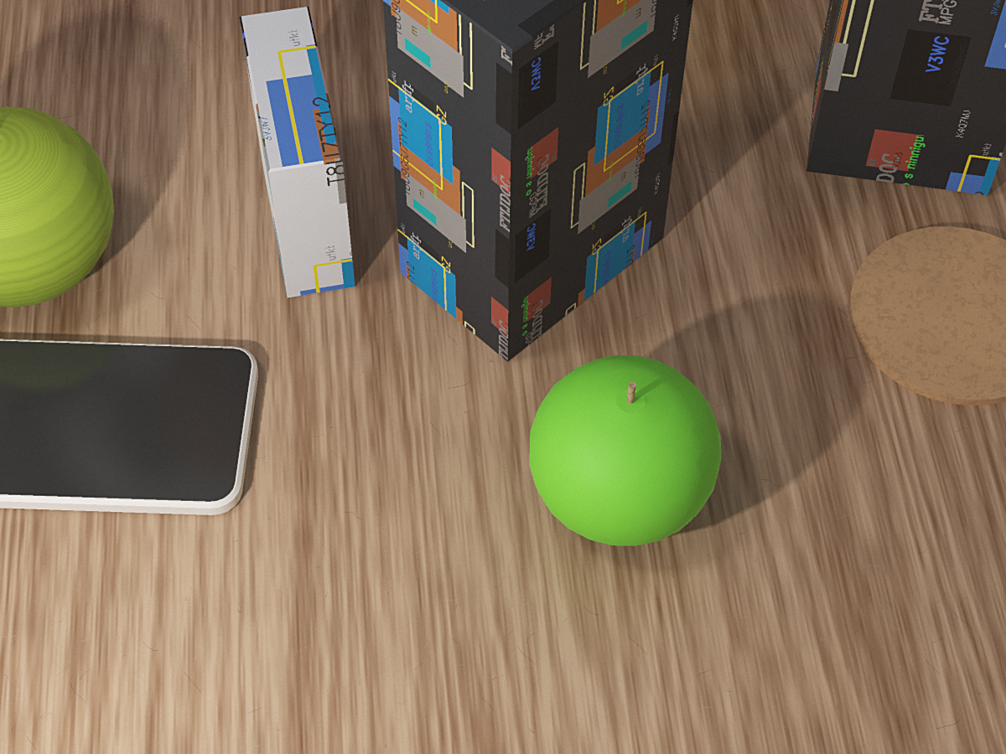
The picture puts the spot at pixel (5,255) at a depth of 27 inches.
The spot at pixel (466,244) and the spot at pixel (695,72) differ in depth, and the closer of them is the spot at pixel (466,244).
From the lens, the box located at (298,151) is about 27 inches away.
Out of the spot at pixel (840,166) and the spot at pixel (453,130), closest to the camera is the spot at pixel (453,130).
